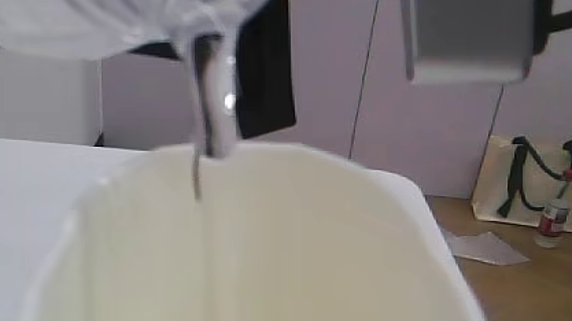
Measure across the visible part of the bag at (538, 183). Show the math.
Actual size ≈ 24.0 cm
Endpoints: (533, 225), (544, 145)
Apparent size = √((544 − 533)² + (225 − 145)²) = 81 px
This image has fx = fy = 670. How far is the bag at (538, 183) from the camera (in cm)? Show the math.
Depth = focal length × actual size ÷ apparent size = 670 × 24.0 ÷ 81 = 198.5 cm
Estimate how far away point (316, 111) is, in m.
1.934
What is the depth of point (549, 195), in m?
2.022
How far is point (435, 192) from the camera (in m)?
2.111
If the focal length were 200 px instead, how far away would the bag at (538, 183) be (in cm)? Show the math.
Depth = focal length × actual size ÷ apparent size = 200 × 24.0 ÷ 81 = 59.3 cm
